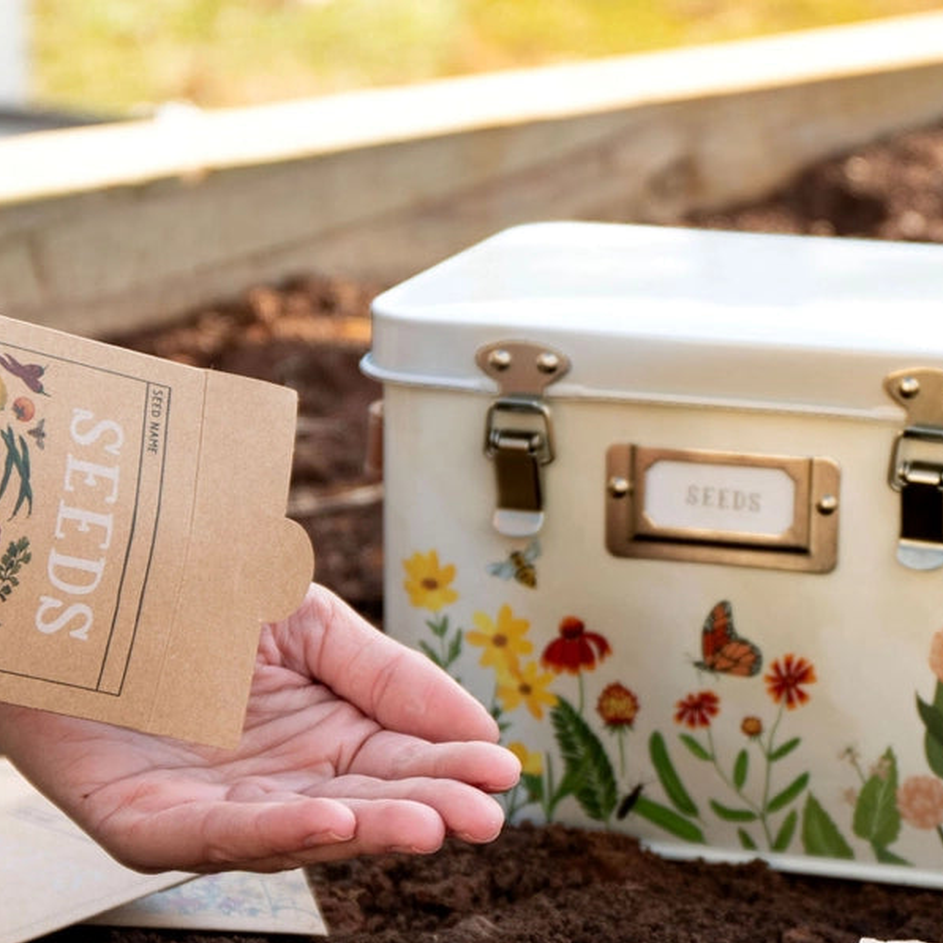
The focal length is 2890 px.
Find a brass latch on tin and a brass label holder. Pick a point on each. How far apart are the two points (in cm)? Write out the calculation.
Brass latch on tin: pixel (520, 430), depth: about 77.8 cm
Brass label holder: pixel (722, 507), depth: about 76.8 cm
Offset across the image: about 5.7 cm
Depth offset = 77.8 - 76.8 = 1.0 cm
Straight-line distance = sqrt(offset across the image^2 + depth offset^2) = sqrt(5.7^2 + 1.0^2) = 5.8 cm
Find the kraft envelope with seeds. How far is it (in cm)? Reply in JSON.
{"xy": [2, 496], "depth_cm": 65.8}
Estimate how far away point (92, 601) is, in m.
0.66
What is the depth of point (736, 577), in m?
0.77
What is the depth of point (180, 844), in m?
0.66
